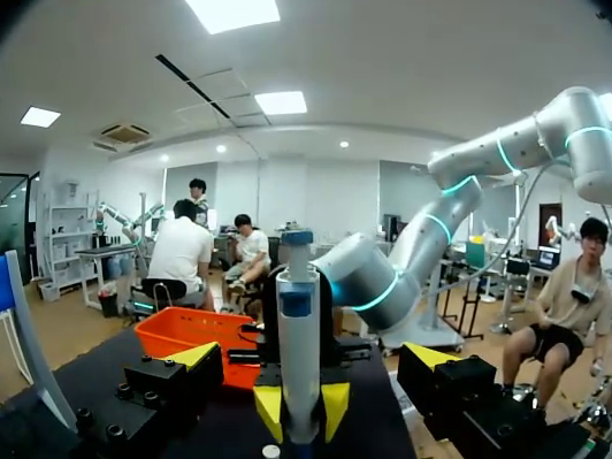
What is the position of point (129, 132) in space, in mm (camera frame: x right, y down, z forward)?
(-2845, -1671, 2987)

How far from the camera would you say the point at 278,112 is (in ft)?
10.247

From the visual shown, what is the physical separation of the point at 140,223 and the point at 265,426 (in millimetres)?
3269

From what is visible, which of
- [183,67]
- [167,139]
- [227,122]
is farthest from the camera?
[167,139]

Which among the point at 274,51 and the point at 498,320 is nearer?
the point at 274,51

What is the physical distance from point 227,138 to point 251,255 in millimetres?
2388

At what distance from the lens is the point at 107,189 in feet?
12.749

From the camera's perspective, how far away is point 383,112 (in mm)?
3038

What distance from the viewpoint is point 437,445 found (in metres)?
0.722

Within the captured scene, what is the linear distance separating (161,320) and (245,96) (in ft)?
9.628

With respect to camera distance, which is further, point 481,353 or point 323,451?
point 481,353

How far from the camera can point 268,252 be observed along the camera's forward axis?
280.0 centimetres

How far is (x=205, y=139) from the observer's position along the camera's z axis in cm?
381.2

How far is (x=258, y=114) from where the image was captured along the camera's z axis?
3.267 m

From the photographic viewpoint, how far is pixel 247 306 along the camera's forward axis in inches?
108.14

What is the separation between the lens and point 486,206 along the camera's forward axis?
4.811m

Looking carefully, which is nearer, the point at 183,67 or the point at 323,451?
the point at 323,451

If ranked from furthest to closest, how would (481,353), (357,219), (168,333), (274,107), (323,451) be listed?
1. (357,219)
2. (274,107)
3. (481,353)
4. (168,333)
5. (323,451)

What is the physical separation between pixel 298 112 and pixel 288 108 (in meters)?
0.188

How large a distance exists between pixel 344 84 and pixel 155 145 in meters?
3.491

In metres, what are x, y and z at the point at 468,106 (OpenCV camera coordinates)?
(2.025, -1.634, 2.302)

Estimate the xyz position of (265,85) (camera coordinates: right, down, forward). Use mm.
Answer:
(-469, -1687, 2462)

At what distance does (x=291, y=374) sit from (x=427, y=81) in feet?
9.418
